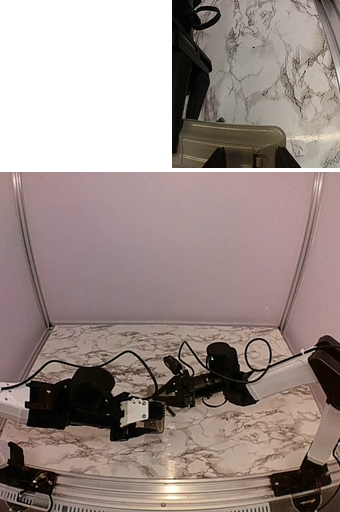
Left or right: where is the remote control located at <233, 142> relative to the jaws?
left
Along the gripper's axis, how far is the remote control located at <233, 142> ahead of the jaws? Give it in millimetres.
roughly 9 mm
